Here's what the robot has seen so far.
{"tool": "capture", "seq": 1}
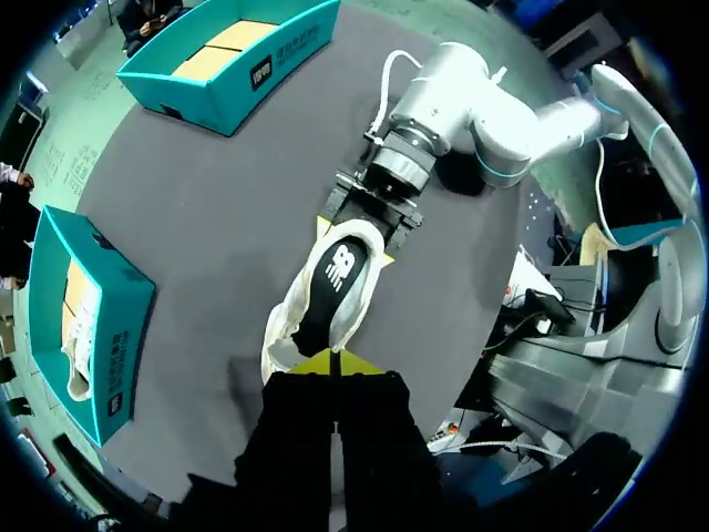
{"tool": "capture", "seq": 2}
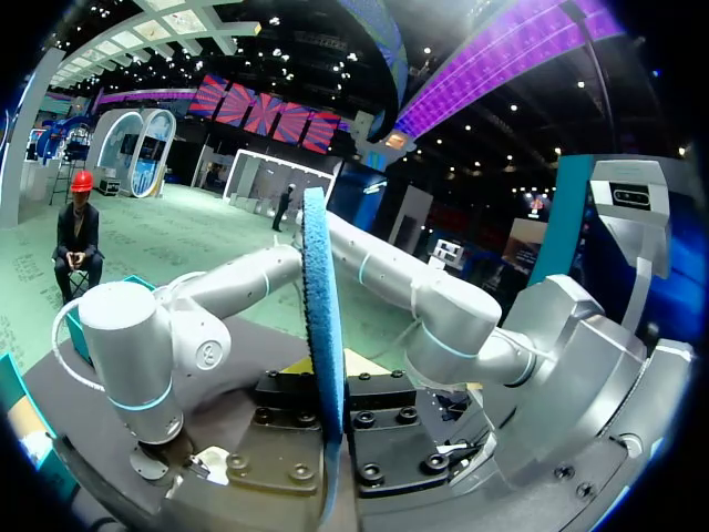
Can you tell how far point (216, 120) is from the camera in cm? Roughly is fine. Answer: Approximately 553 cm
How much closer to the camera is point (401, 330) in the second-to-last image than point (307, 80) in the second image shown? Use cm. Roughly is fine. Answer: 476 cm
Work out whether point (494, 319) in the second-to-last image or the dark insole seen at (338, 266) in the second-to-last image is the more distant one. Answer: Point (494, 319) in the second-to-last image
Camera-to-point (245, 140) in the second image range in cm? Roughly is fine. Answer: Approximately 621 cm
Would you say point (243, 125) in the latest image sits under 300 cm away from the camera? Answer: No
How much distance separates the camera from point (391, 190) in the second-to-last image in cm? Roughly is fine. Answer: Approximately 26 cm
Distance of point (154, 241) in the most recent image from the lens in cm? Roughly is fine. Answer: Approximately 292 cm
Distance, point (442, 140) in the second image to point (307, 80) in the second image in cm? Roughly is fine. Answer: Approximately 427 cm
